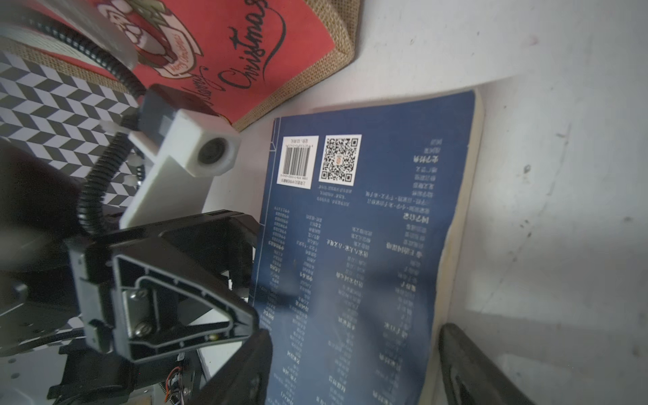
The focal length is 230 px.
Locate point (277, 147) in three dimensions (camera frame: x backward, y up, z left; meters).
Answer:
(-0.158, 0.039, 0.039)

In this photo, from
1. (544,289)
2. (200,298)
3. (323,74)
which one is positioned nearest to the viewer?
(544,289)

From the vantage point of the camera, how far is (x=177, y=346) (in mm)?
128

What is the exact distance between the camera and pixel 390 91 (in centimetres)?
12.9

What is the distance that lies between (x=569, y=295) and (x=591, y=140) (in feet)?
0.151

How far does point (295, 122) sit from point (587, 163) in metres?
0.135

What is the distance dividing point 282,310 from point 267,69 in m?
0.166

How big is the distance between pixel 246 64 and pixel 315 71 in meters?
0.054

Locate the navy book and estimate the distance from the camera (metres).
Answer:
(368, 227), 0.108 metres

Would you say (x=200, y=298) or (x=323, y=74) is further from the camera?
(x=323, y=74)

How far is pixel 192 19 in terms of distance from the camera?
0.460ft

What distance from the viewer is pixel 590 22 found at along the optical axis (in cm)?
7.4

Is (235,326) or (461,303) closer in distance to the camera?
(461,303)

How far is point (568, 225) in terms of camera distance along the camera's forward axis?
0.072 metres

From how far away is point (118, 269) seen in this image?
4.75 inches

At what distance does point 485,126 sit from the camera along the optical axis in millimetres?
93

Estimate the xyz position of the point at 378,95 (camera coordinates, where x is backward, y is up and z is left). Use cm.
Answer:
(-13.5, 6.2, -2.7)

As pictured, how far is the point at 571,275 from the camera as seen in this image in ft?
0.233
